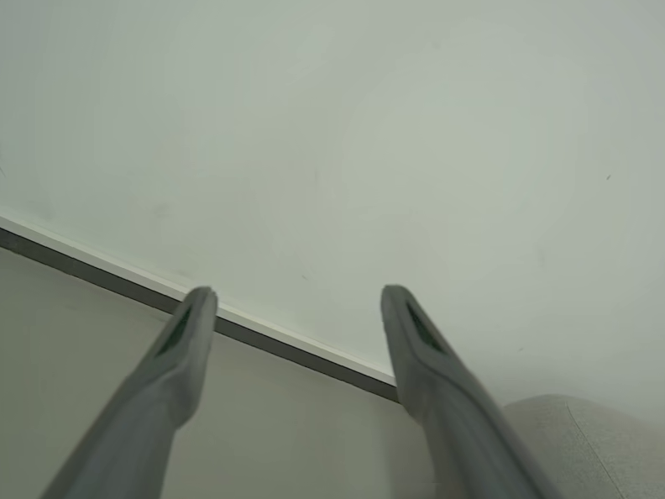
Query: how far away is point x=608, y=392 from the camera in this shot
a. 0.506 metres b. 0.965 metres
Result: b
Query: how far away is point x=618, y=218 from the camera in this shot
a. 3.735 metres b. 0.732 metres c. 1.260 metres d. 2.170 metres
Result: b
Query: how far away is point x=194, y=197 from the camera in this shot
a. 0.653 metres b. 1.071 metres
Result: a
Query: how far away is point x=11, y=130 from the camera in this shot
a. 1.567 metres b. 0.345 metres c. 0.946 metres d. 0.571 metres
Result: d
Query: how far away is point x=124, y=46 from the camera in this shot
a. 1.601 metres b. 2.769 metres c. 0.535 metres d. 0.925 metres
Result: c
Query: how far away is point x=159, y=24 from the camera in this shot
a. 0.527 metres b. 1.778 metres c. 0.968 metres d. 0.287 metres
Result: a
